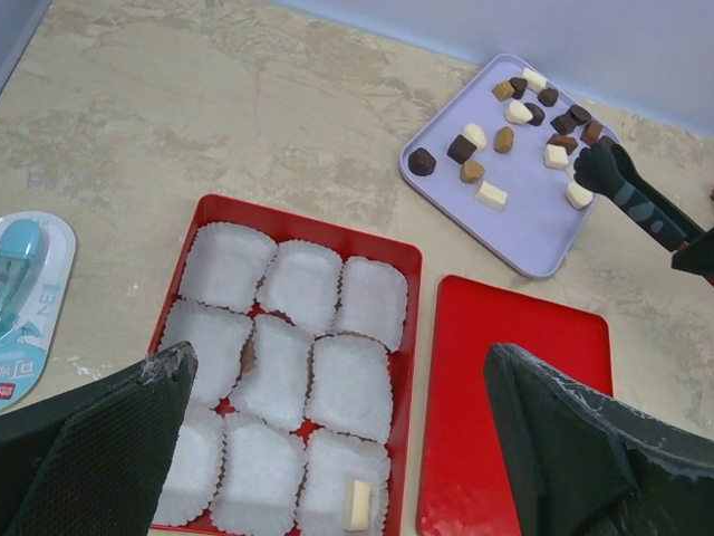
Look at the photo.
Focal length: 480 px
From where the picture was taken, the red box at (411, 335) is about 40.3 cm away.
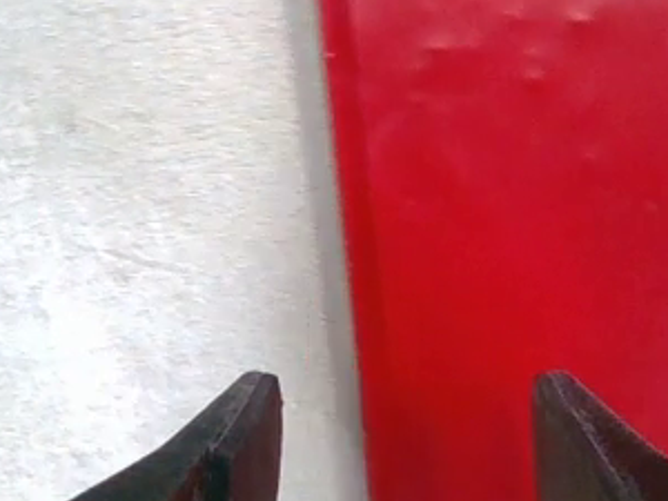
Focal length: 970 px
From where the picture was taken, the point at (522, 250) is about 18.7 cm away.
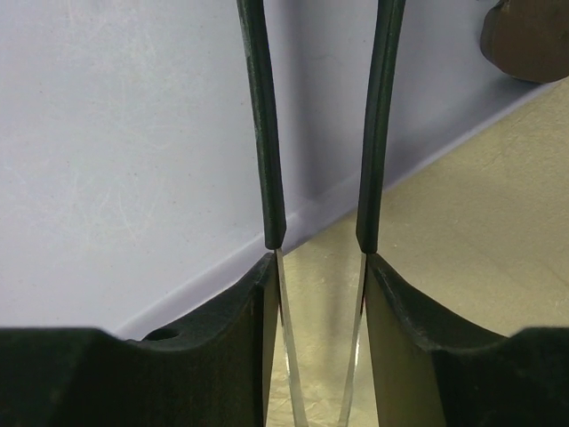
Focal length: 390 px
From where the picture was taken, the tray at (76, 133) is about 15.5 cm away.
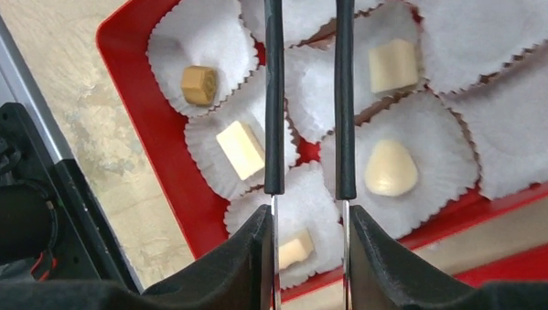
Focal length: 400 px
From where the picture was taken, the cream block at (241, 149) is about 27.1 cm away.
